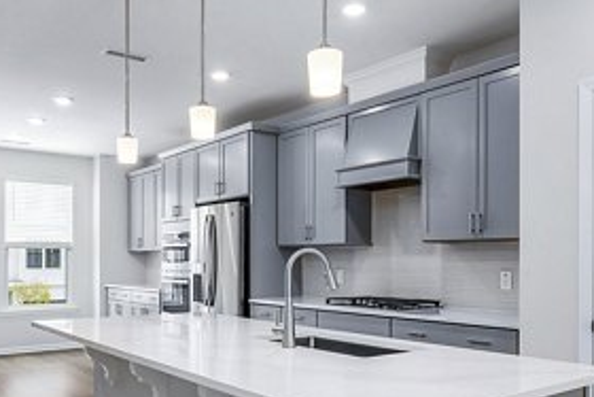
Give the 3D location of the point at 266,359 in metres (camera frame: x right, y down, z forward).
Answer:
(-0.10, 0.53, 1.93)

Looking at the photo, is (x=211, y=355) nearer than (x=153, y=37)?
Yes

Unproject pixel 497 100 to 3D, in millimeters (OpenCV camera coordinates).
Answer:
(1165, -551, 3704)

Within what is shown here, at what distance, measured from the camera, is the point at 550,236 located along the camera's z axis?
3.10 m

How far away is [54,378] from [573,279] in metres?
4.99

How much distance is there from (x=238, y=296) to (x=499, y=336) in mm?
2505

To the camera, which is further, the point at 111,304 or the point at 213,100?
the point at 111,304

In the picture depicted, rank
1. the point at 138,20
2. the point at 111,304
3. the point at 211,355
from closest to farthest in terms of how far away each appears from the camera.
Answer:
the point at 211,355 → the point at 138,20 → the point at 111,304

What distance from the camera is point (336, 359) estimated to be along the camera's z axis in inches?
76.8

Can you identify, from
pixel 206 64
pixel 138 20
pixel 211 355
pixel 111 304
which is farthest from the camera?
pixel 111 304

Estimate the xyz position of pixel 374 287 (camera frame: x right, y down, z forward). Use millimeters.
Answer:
(621, 736, 4900)

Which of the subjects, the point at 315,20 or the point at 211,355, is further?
the point at 315,20

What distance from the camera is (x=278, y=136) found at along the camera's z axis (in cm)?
554

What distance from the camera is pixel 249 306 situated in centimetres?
521

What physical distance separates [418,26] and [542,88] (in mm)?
1037

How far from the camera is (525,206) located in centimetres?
324

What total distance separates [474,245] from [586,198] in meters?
1.27

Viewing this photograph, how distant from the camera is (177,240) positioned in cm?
643

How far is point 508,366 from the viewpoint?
1.87 metres

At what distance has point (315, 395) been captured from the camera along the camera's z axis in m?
1.42

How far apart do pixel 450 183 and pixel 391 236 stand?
98 cm

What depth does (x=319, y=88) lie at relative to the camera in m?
2.31

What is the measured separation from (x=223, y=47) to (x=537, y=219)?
2438 millimetres
